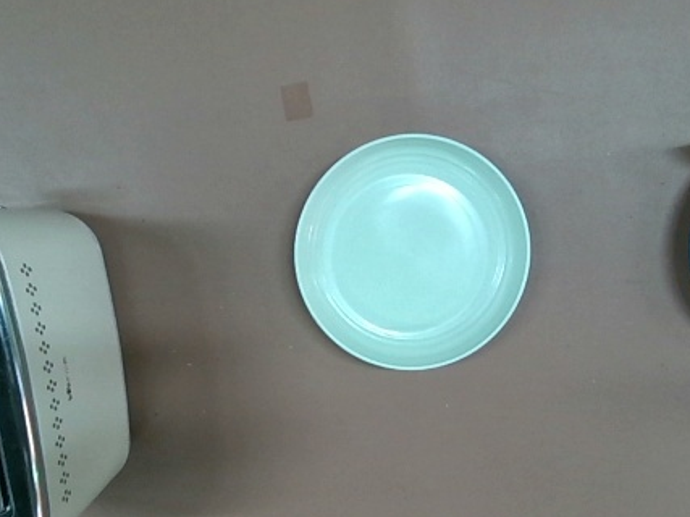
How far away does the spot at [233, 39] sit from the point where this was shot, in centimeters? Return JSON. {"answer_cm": 54.8}
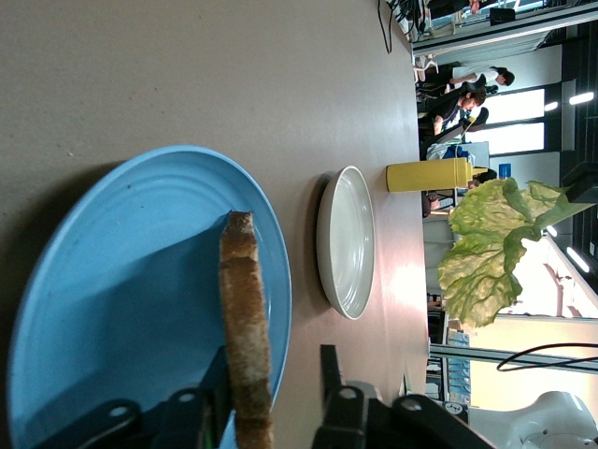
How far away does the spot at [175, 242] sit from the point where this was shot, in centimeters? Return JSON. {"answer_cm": 20.5}
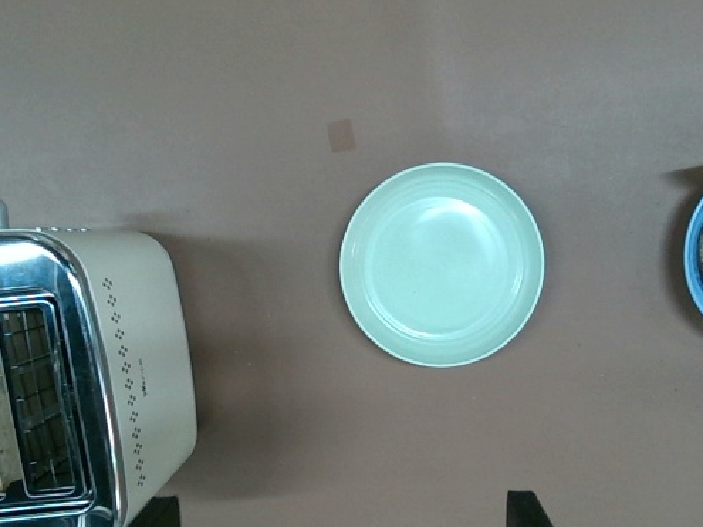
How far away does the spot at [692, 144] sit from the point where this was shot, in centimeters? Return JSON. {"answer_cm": 53.7}
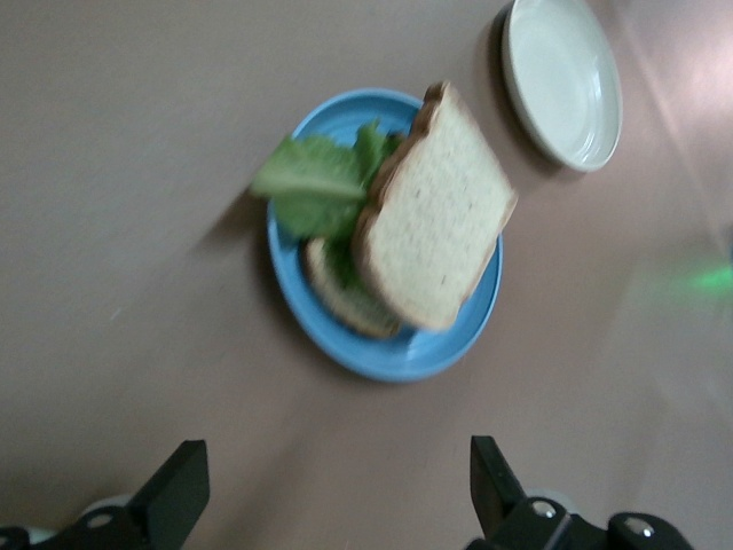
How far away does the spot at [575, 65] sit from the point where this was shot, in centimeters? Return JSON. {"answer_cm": 50.7}
